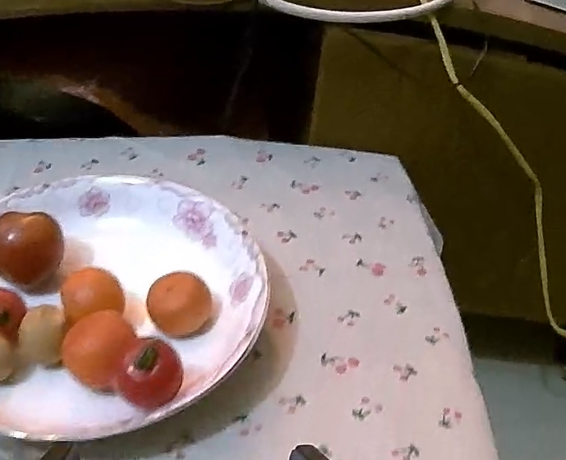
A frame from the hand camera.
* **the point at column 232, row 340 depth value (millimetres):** 262
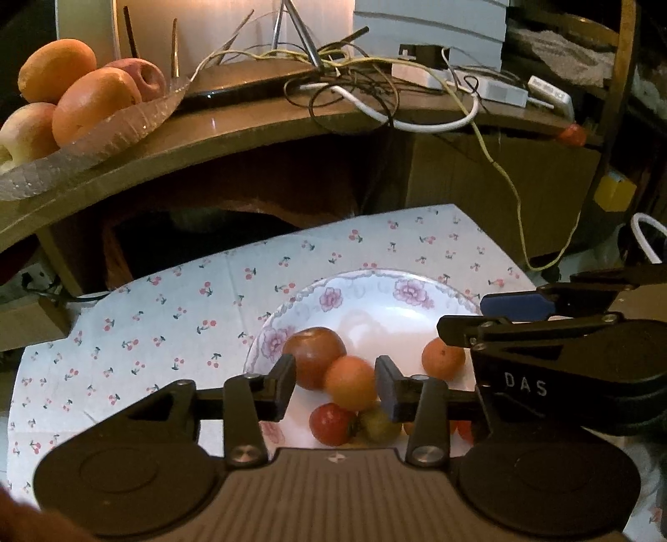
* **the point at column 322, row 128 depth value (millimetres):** 244
